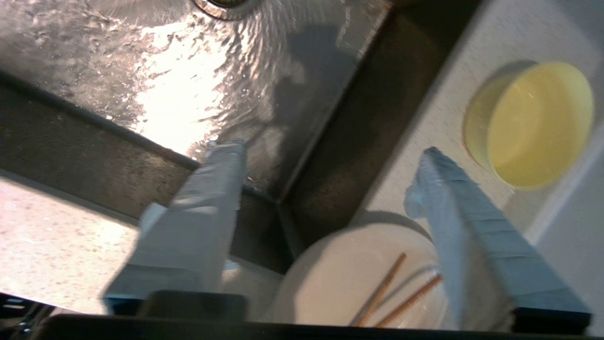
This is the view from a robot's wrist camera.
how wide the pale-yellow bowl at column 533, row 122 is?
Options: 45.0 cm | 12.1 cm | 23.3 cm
12.1 cm

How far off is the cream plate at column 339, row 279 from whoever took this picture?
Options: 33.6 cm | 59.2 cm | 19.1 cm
33.6 cm

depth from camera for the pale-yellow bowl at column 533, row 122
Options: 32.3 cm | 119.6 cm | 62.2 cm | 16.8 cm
32.3 cm

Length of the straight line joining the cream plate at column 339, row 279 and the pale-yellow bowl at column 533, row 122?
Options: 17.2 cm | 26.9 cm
26.9 cm

